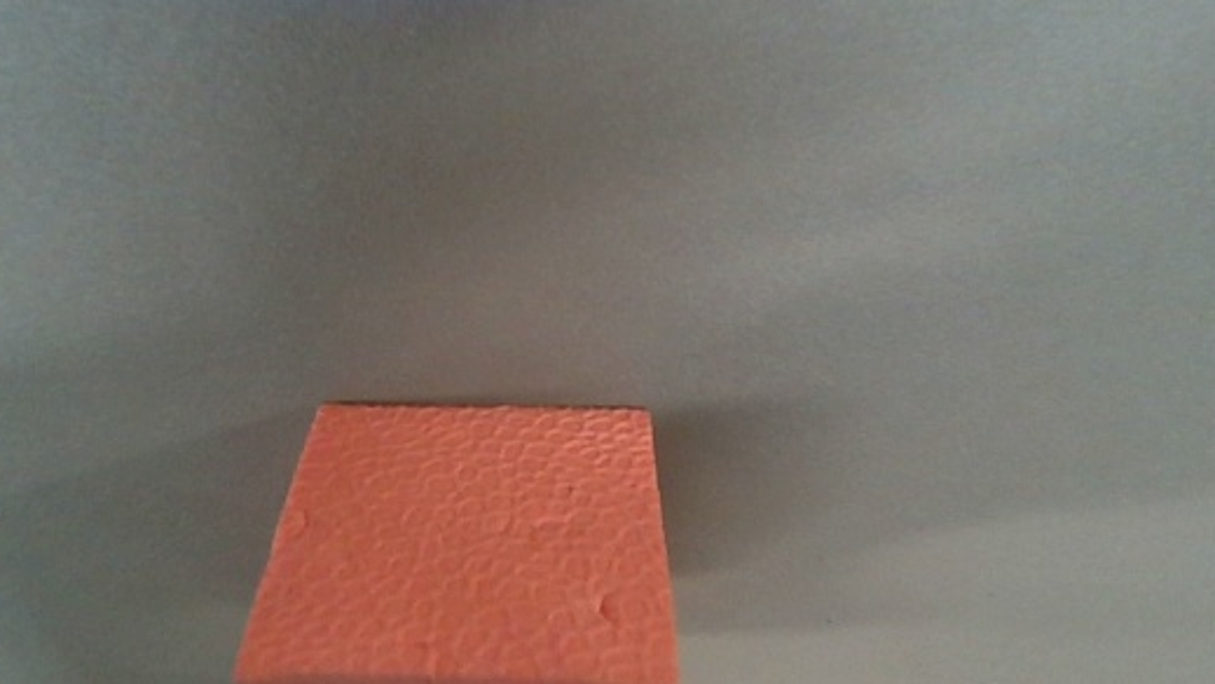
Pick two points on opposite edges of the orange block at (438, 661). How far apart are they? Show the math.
Real span ≈ 5.8 cm
Edge pixels: (239, 661), (675, 661)
Apparent span = 675 - 239 = 436 px
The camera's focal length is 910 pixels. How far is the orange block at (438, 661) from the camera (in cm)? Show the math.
Distance from the camera = focal length × real span / apparent span = 910 × 5.8 / 436 = 12.1 cm
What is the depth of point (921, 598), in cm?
18.7
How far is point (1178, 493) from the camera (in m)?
0.170
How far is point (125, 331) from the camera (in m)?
0.156
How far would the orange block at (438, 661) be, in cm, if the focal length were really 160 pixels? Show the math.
Distance from the camera = focal length × real span / apparent span = 160 × 5.8 / 436 = 2.1 cm
